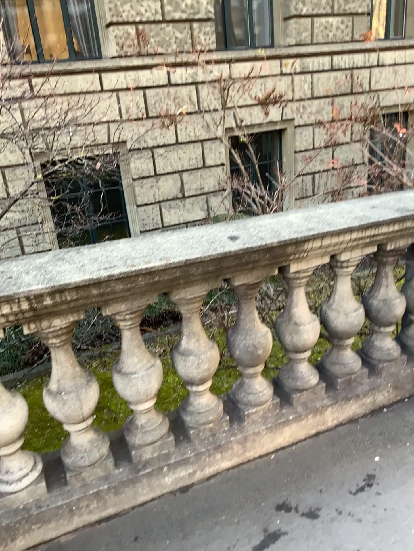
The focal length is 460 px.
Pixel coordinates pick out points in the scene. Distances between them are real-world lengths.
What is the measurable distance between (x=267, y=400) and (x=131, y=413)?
632mm

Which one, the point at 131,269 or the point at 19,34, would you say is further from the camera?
the point at 19,34

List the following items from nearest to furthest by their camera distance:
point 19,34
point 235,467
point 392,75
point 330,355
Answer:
point 19,34, point 235,467, point 330,355, point 392,75

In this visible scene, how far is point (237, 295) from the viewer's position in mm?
1938

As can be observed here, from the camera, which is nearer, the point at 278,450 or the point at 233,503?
the point at 233,503

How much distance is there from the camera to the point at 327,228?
1778mm

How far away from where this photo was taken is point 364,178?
2553mm

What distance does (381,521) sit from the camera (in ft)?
5.70

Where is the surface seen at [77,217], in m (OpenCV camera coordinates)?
(-0.90, -0.36, 3.18)

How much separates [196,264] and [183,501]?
40.4 inches

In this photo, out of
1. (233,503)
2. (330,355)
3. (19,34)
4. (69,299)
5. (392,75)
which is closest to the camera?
(69,299)

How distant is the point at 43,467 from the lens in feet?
5.58

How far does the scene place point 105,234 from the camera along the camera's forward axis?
3342 millimetres

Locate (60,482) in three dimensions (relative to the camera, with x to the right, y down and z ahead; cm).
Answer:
(-55, 80, 172)

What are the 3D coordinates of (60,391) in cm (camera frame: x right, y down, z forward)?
(-53, 44, 164)

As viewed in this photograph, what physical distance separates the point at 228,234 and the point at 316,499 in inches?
44.4

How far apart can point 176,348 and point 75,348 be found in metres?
0.52

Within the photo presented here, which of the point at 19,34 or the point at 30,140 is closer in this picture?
the point at 19,34

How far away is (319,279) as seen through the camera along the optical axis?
80.9 inches

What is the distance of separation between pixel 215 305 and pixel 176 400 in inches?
39.4

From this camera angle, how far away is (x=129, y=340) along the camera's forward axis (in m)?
1.77

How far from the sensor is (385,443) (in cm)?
211

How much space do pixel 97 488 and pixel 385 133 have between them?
2.52 m
